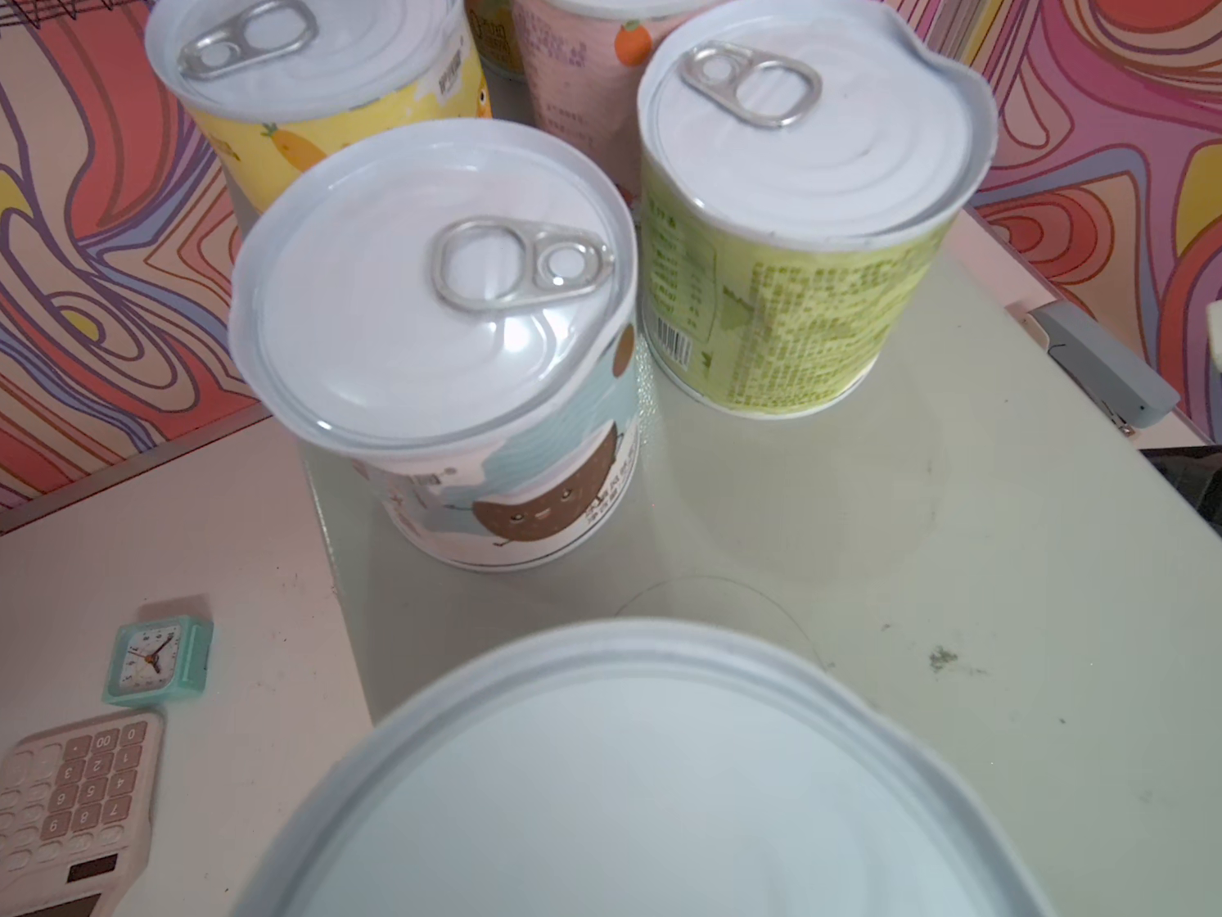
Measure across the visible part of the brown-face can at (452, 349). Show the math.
True span ≈ 7.0 cm
Opposite edges: (349, 459), (609, 183)
Span in pixels = √((609 − 349)² + (459 − 183)²) = 379 px
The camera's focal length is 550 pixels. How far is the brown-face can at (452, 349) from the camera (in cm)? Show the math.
Depth = focal length × true span / span in pixels = 550 × 7.0 / 379 = 10.2 cm
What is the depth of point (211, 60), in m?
0.13
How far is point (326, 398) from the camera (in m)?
0.09
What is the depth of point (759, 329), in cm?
12.8
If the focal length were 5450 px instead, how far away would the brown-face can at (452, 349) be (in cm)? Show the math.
Depth = focal length × true span / span in pixels = 5450 × 7.0 / 379 = 100.7 cm
